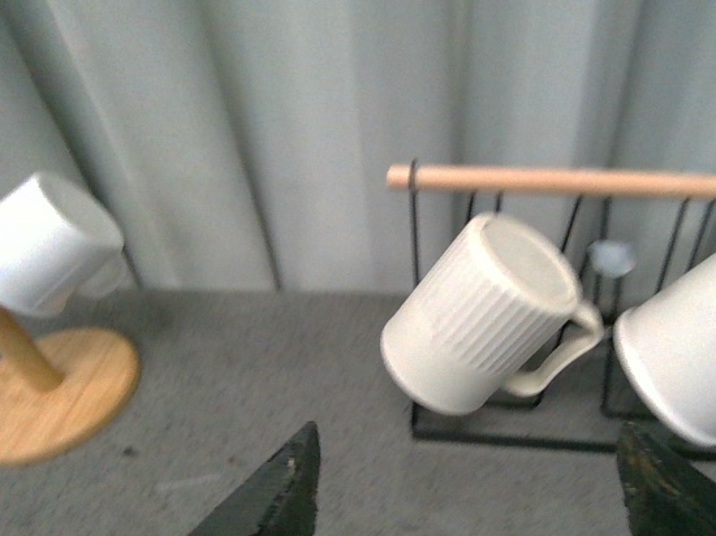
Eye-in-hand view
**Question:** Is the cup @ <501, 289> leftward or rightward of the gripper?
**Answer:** I'm going with right.

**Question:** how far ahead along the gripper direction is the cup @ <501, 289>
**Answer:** Roughly 15.2 cm.

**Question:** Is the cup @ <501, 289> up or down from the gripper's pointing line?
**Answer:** It's down.

